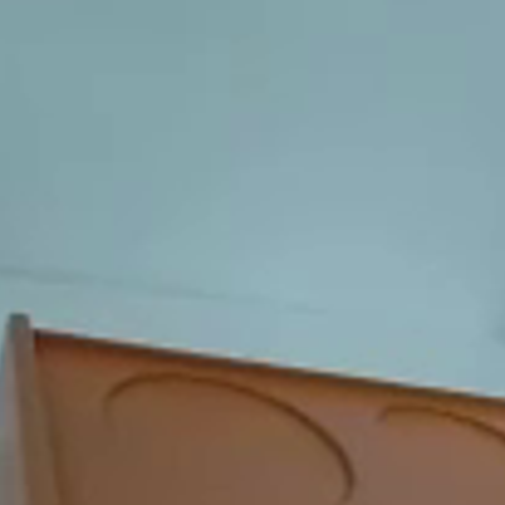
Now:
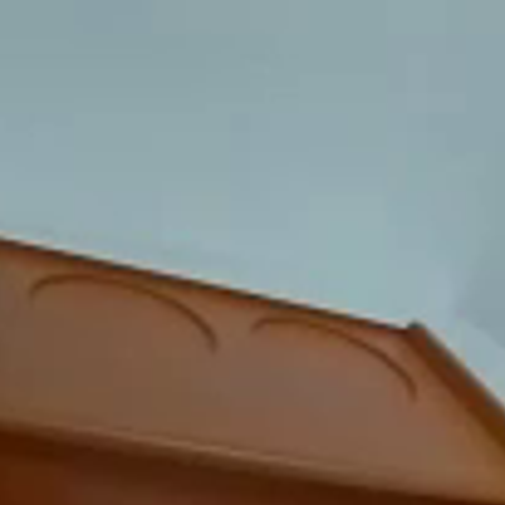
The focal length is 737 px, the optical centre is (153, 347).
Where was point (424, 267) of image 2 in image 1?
[450, 301]
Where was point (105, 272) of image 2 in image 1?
[184, 362]
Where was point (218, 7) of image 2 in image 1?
[241, 11]
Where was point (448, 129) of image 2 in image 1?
[482, 141]
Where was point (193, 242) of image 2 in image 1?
[216, 280]
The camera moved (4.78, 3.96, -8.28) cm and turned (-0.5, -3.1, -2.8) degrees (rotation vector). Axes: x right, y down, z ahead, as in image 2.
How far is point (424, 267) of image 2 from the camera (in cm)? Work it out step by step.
Match in image 1: (450, 301)
Lens distortion: too large to triangulate
Depth by eye ≈ 75.2 cm
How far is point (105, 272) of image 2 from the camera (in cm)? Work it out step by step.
Match in image 1: (184, 362)
Lens distortion: small
Without the rotation = (184, 362) rotated by (0.5, 3.1, 2.8) degrees = (223, 358)
Disparity in x = 223 − 105 = 118 px
Pixels from centre = 223 − 153 = 70 px
Depth = (focal length × move right − pixels from centre × move ahead) / disparity = (737 × 4.78 − 70 × (-8.28)) / 118 = (3522.86 − (-579.6)) / 118 = 4102.46 / 118 = 34.8 cm
